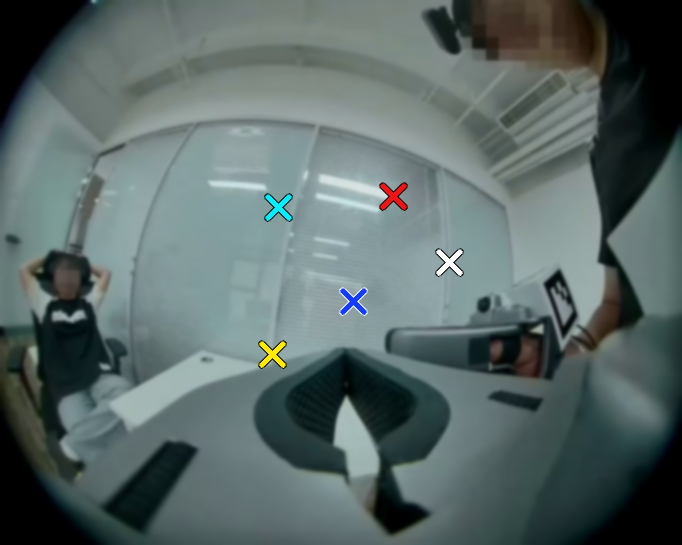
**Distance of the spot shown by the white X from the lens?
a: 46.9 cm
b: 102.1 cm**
b

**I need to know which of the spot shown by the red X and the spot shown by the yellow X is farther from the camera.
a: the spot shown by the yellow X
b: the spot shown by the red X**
b

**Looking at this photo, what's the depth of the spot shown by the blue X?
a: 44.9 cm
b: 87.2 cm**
b

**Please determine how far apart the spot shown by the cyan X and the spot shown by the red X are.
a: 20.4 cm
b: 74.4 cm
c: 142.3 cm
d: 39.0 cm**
b

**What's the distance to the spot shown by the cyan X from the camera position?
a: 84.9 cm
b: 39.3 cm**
a

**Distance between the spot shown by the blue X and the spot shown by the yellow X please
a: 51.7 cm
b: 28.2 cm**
a

